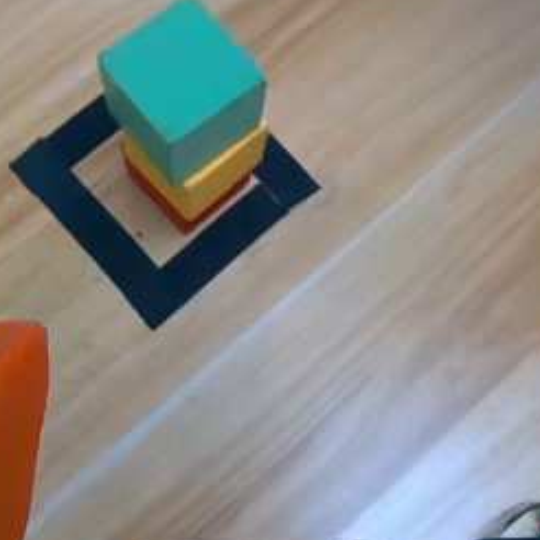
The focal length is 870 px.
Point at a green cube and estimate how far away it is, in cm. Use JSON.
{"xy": [183, 88], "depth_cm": 28.2}
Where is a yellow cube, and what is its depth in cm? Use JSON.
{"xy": [242, 159], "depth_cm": 34.5}
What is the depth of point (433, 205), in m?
0.400
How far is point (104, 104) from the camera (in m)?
0.405
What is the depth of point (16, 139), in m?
0.399
